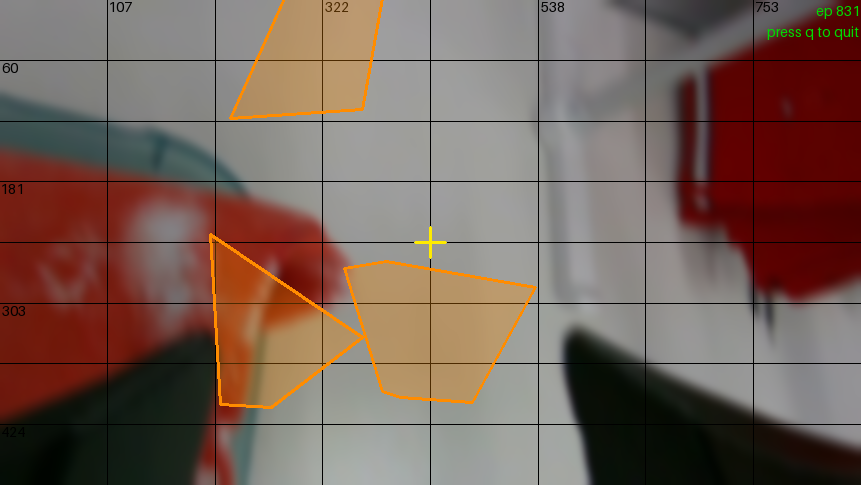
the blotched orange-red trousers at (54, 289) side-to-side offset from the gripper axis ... 14.8 centimetres left
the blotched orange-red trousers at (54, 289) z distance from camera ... 26.4 centimetres
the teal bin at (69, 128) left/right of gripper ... left
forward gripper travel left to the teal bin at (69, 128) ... 18.4 centimetres
